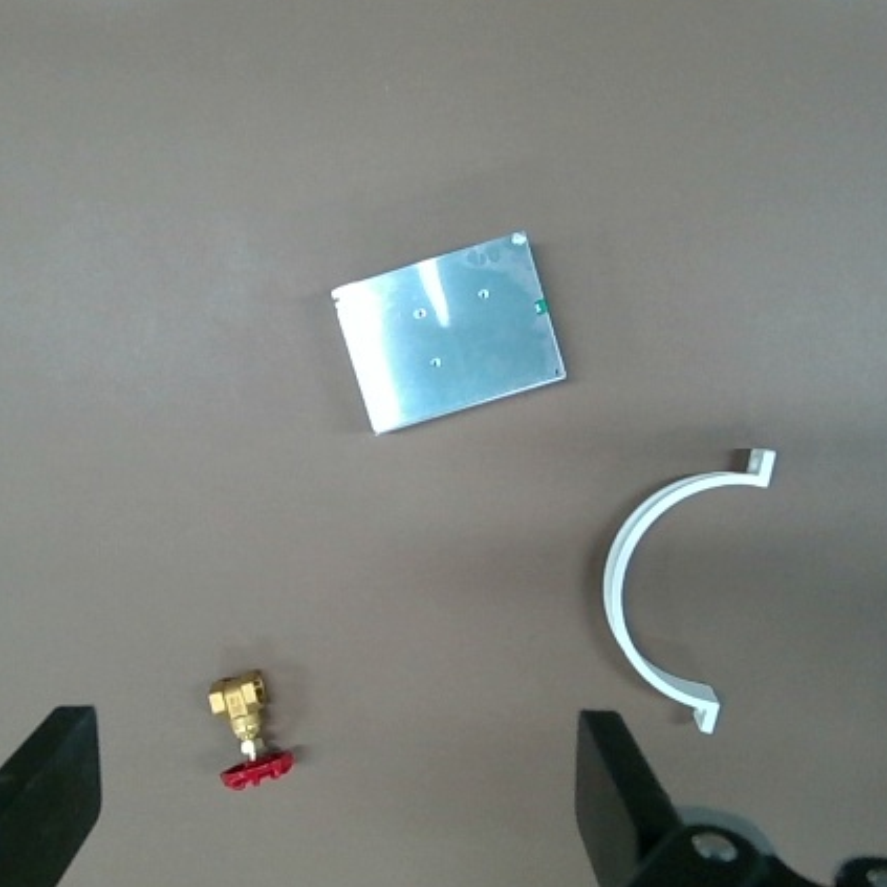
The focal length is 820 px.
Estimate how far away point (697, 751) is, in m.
0.58
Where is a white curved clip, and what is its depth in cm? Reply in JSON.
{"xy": [697, 695], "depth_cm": 55.6}
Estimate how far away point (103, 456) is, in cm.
58.1
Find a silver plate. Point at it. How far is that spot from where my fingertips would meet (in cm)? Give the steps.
Where the fingertips would meet: pixel (337, 754), depth ≈ 16.4 cm
Silver plate: pixel (449, 334), depth ≈ 52.5 cm
Ahead = object depth − fingertip depth = 52.5 − 16.4 = 36.1 cm
Right of the fingertips ≈ 5.0 cm
Down from the fingertips ≈ -13.5 cm
Total distance = √(ahead² + right² + down²) = √(36.1² + 5.0² + (-13.5)²) = 38.9 cm
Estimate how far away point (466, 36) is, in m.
0.54
